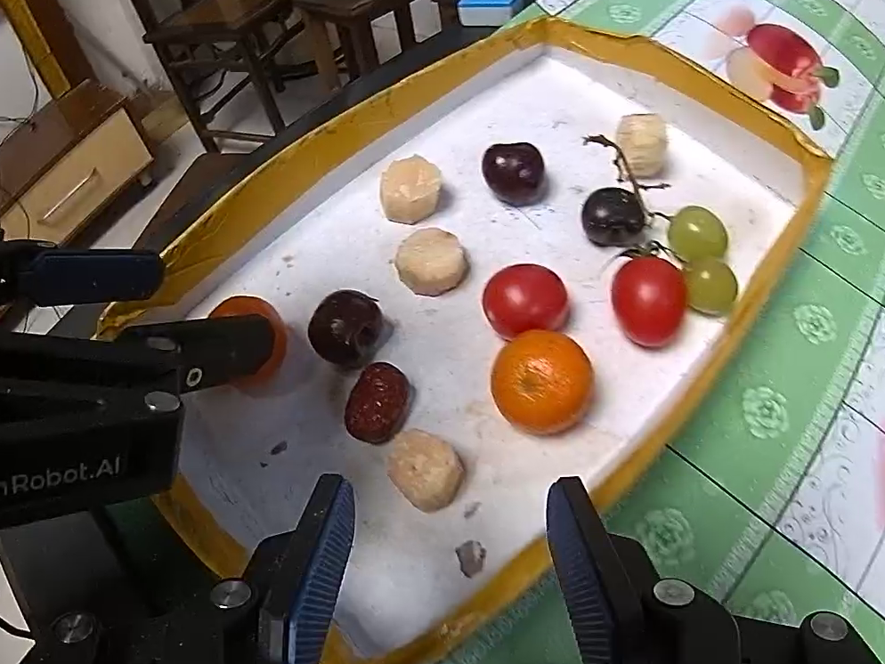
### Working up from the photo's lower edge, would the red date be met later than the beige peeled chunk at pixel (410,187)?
no

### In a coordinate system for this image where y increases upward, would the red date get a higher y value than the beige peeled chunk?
no

